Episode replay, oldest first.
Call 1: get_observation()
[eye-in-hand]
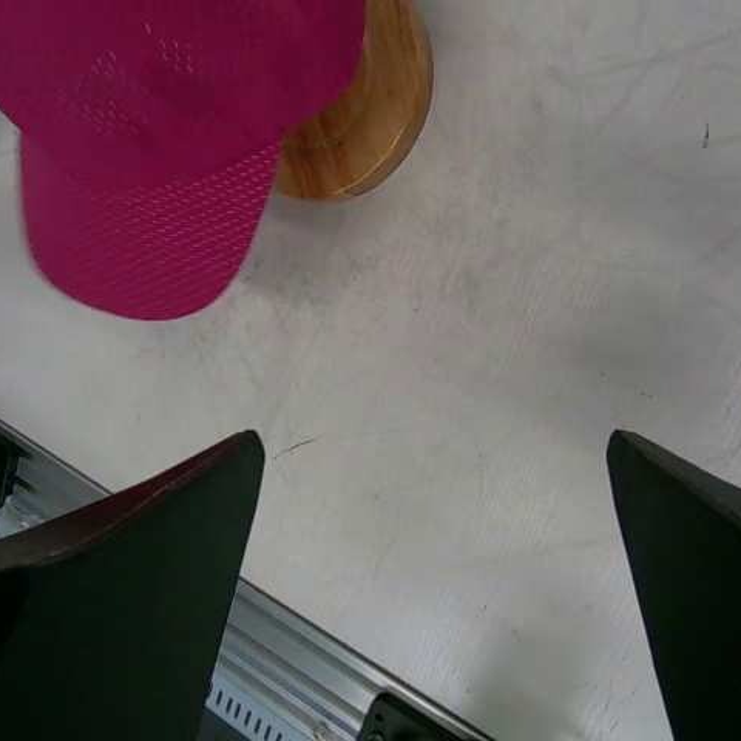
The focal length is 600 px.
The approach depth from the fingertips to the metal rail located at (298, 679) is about 0.037 meters.
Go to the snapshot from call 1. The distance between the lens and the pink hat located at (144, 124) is 0.247 meters.
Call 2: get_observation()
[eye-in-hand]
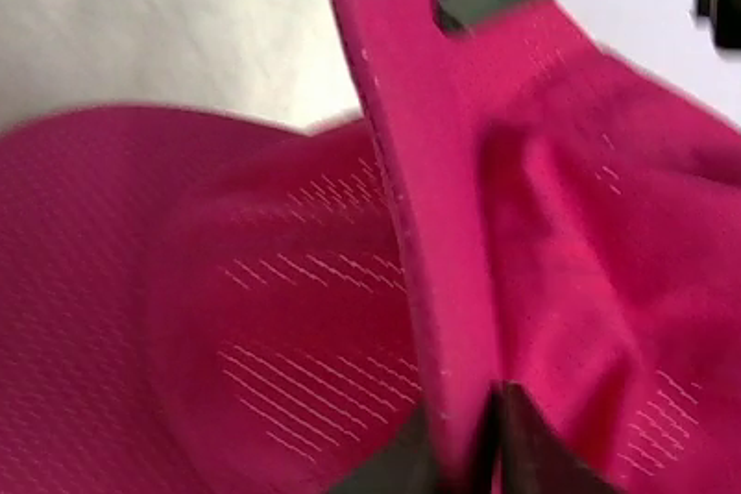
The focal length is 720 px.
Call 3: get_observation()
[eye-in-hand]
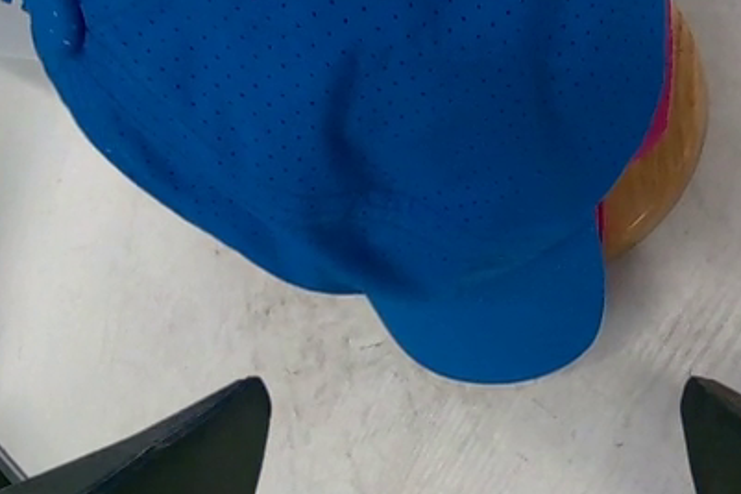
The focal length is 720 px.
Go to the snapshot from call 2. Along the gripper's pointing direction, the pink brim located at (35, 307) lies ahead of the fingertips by 0.065 meters.
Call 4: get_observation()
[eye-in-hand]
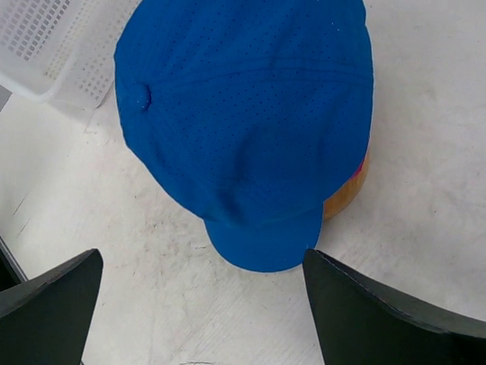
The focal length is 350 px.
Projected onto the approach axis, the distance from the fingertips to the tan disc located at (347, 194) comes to 0.158 meters.
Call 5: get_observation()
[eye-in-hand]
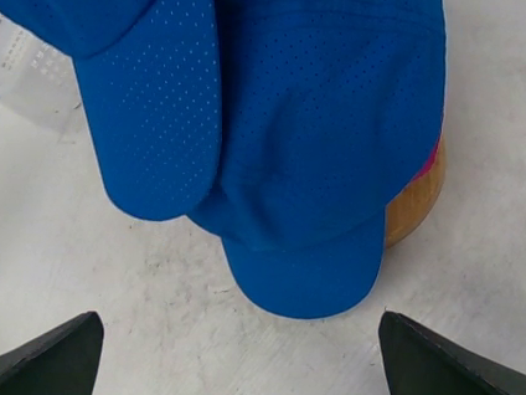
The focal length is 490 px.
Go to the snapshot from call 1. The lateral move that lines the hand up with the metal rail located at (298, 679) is 0.111 meters left.
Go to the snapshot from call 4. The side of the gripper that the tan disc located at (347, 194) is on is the right.
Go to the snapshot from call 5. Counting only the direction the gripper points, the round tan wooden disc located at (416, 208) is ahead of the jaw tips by 0.179 meters.
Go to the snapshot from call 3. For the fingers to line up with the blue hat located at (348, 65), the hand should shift 0.025 meters left.
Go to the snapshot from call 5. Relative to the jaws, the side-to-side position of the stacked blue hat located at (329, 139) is 0.038 meters right.
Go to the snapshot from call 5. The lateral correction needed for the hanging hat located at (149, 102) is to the left.
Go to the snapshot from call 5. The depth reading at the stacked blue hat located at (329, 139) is 0.208 meters.
